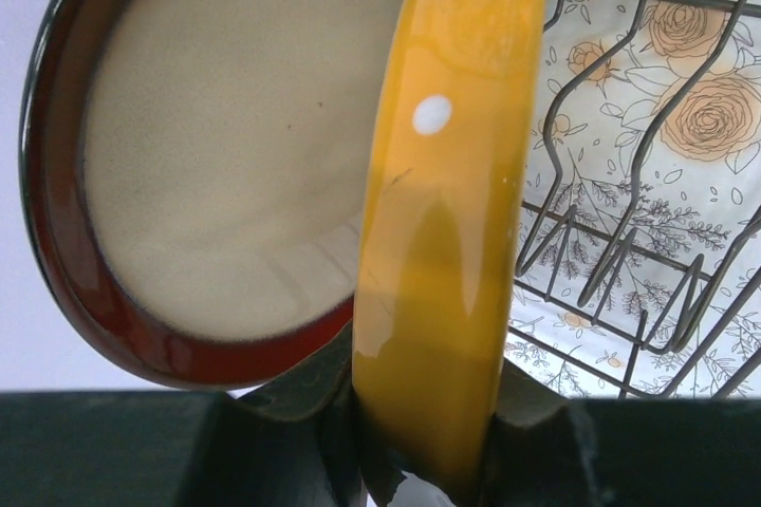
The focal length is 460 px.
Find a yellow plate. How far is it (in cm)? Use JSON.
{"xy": [458, 89], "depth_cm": 7.1}
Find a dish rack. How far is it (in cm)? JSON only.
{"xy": [694, 289], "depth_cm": 24.6}
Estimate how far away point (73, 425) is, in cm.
3.2
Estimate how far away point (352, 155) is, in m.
0.191
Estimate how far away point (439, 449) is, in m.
0.079
